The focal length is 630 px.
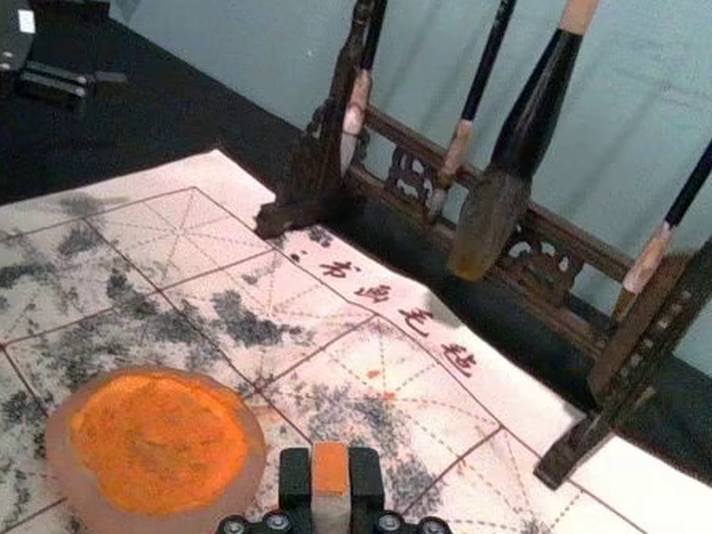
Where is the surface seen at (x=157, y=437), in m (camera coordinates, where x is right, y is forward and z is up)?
(-0.092, 0.285, -0.079)

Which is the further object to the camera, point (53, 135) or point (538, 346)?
point (53, 135)

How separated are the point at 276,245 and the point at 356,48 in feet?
0.481

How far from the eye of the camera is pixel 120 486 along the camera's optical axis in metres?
0.260

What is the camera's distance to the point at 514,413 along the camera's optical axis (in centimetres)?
36.9

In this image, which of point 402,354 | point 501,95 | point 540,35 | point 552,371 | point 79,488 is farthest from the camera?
point 501,95

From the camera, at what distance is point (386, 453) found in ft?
1.053

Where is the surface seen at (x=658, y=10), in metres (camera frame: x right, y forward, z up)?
(0.184, 0.401, 0.158)

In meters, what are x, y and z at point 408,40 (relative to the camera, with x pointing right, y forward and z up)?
(0.043, 0.525, 0.187)

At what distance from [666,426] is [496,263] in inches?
5.48

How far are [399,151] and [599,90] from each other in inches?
5.67

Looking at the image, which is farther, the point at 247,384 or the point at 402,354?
the point at 402,354

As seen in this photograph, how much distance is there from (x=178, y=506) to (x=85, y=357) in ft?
0.377

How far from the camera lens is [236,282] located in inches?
16.25

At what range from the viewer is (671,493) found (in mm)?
340

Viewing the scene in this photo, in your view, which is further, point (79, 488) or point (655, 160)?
point (655, 160)

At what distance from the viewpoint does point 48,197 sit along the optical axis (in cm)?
44.6

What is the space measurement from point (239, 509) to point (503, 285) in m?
0.197

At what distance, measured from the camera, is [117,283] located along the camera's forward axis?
1.261 ft

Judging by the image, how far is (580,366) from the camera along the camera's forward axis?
41.3 cm

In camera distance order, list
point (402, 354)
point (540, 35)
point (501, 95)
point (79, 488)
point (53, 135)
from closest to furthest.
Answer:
point (79, 488), point (402, 354), point (540, 35), point (501, 95), point (53, 135)

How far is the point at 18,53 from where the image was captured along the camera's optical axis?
343 millimetres

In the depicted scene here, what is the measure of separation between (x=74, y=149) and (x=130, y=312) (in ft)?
0.714
